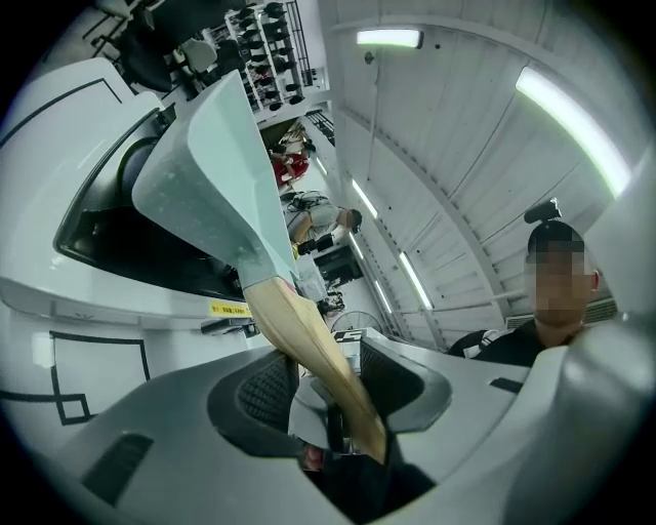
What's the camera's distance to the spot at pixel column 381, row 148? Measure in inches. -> 92.4 inches
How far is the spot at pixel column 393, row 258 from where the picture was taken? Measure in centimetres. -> 387.7 centimetres
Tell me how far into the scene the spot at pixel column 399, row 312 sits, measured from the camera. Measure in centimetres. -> 416.7 centimetres
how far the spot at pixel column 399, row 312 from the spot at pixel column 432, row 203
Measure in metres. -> 3.189 metres
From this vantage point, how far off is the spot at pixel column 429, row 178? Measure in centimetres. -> 184.3 centimetres
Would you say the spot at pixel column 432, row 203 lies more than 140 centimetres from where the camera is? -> Yes
